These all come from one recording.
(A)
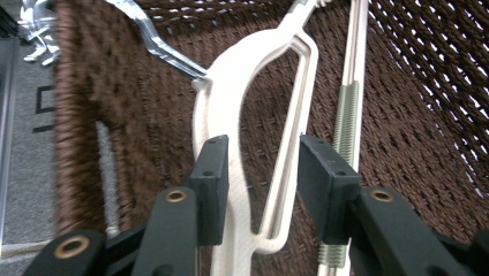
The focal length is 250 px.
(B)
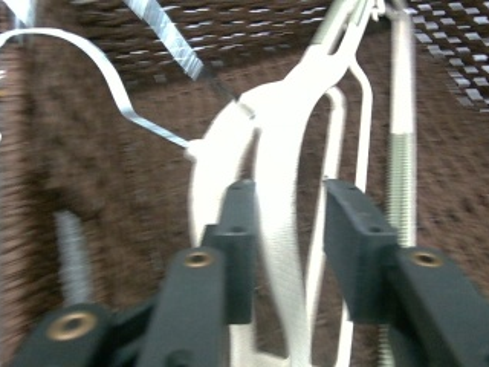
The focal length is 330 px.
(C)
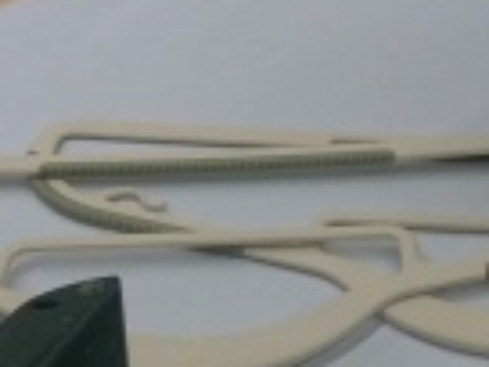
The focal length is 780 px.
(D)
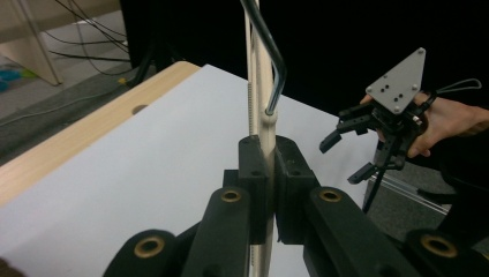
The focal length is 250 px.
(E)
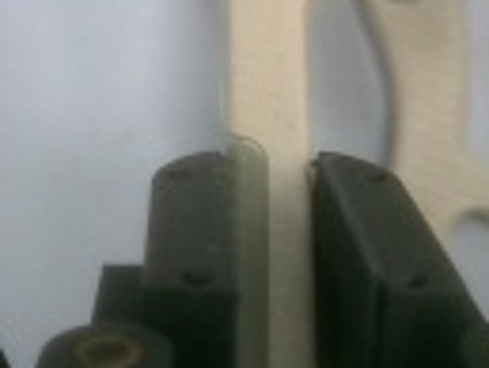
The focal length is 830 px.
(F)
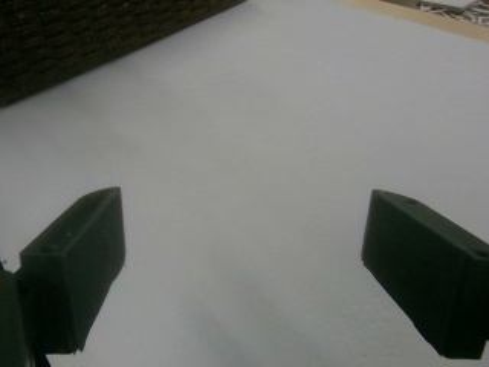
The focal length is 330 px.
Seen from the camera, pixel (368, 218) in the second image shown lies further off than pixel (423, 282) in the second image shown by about 2.2 cm.
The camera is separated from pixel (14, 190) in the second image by 10.7 cm.
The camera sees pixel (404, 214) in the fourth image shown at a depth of 114.7 cm.
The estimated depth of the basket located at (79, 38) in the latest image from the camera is 33.5 cm.
